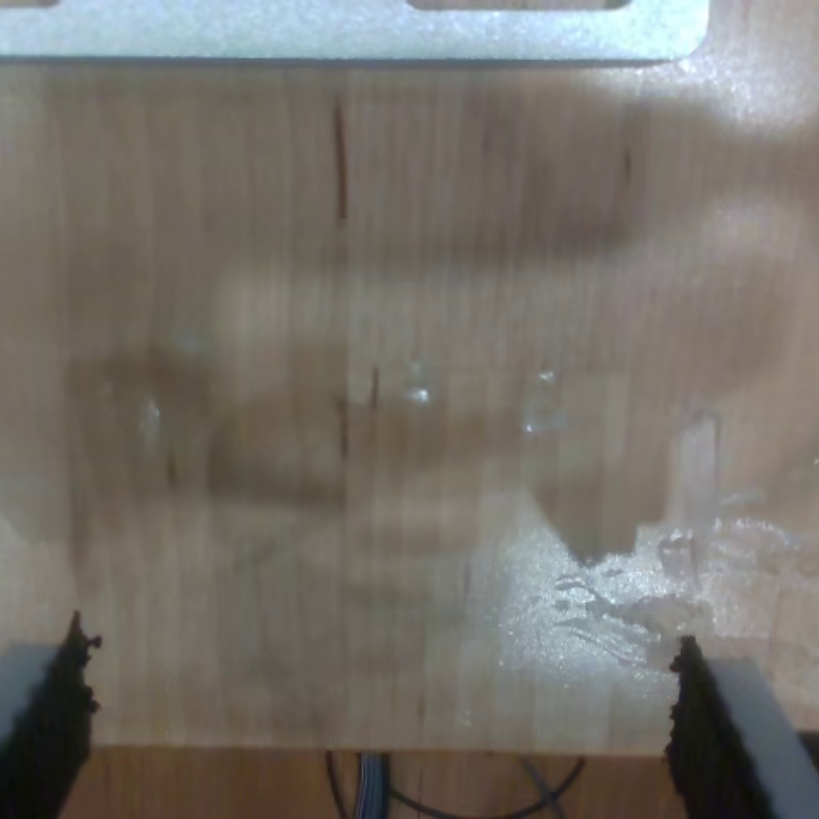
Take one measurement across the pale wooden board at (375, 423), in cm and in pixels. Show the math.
Real size: about 10.5 cm
Edges: (375, 72), (375, 744)
Apparent size = 744 - 72 = 672 px
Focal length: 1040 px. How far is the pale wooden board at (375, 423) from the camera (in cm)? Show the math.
Depth = focal length * real size / apparent size = 1040 * 10.5 / 672 = 16.2 cm
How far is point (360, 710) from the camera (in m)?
0.17
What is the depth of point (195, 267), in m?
0.15
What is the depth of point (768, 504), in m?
0.16
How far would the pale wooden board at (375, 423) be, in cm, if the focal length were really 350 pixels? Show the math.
Depth = focal length * real size / apparent size = 350 * 10.5 / 672 = 5.5 cm
